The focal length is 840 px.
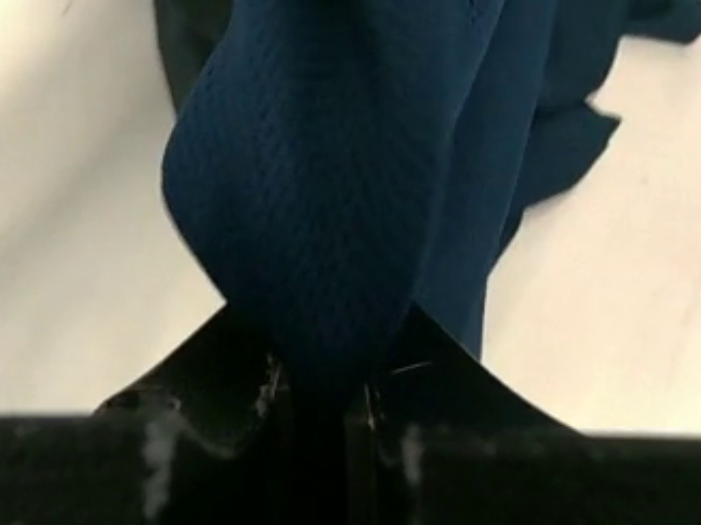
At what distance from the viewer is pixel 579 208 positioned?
0.418 metres

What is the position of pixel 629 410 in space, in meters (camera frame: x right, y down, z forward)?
(0.121, 0.062, 0.368)

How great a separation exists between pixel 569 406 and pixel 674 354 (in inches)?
2.20

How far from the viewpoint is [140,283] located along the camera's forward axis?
1.278 feet

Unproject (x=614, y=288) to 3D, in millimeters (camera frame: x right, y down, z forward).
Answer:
(124, 10, 397)

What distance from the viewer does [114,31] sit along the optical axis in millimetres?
462

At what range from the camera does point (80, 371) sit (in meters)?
0.369

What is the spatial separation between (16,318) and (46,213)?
5.7 centimetres

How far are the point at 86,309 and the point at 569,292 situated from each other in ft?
0.731

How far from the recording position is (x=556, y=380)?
374 millimetres

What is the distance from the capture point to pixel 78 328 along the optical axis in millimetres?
378

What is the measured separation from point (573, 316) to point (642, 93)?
0.482 ft

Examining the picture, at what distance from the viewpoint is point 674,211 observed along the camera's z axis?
41.8 centimetres

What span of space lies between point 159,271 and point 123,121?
0.305ft

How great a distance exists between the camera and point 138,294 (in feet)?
1.270

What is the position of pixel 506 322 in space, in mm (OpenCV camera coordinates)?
(72, 25, 386)

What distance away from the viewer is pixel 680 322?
389 millimetres
